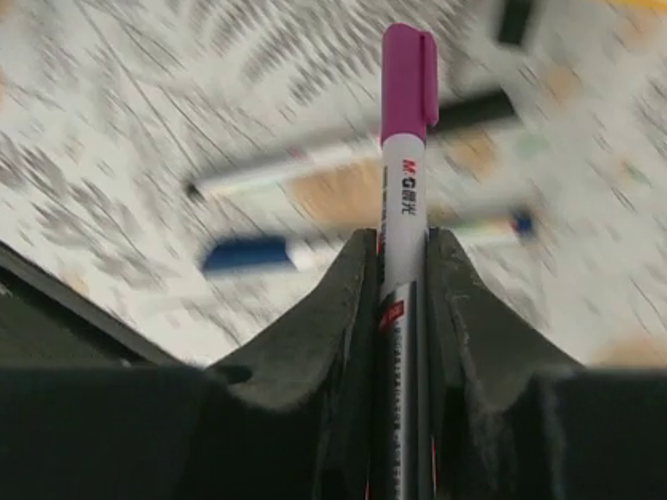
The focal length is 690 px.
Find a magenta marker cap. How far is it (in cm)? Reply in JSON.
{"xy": [407, 45], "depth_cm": 17.7}
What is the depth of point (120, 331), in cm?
31.9
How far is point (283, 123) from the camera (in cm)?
28.4
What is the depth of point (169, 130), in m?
0.294
